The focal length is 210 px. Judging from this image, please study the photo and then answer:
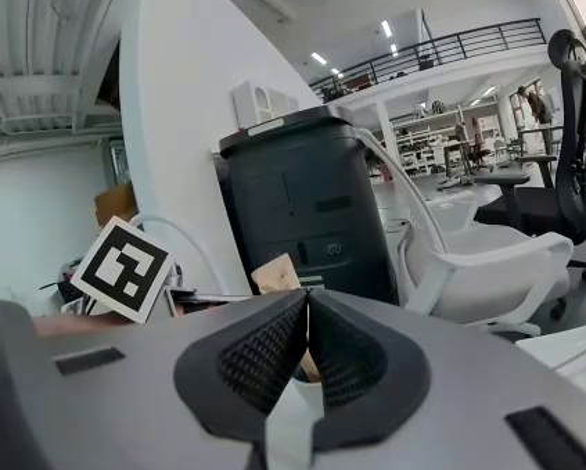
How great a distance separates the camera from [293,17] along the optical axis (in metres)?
3.65

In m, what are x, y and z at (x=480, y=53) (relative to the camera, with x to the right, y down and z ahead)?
(4.248, -3.889, 2.493)

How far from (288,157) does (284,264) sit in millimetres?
482

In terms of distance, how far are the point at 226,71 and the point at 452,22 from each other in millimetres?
5650

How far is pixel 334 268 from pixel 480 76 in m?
5.80

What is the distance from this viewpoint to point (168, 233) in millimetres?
596

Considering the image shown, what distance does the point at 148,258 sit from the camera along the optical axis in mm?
151

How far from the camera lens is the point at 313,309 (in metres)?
0.11

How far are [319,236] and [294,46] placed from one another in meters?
6.49

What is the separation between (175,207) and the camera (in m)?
0.60

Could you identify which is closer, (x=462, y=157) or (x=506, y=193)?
(x=506, y=193)

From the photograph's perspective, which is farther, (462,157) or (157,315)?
(462,157)

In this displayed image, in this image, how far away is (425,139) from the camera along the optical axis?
400.5 cm

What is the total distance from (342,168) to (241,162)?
360 millimetres

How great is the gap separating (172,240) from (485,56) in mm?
6249

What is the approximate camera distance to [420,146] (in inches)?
165.09

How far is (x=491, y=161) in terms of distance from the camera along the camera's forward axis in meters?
3.40

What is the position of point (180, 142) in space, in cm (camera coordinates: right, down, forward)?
(-37.0, -28.4, 59.3)

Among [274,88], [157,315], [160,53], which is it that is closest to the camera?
[157,315]

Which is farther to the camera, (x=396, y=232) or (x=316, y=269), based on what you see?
(x=396, y=232)

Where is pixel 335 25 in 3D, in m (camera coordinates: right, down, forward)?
(1.047, -5.432, 3.723)

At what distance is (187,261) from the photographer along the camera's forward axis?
2.128 ft

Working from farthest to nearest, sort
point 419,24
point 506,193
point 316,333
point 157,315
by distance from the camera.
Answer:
point 419,24
point 506,193
point 157,315
point 316,333
